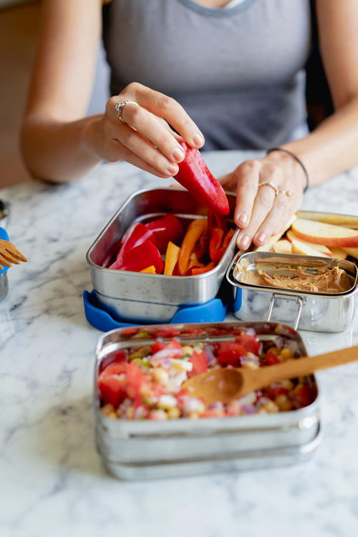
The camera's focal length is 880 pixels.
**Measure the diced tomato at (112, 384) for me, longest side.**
0.026 meters

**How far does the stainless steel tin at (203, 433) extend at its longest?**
0.144 meters

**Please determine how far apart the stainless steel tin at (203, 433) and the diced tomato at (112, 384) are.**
0.070 meters

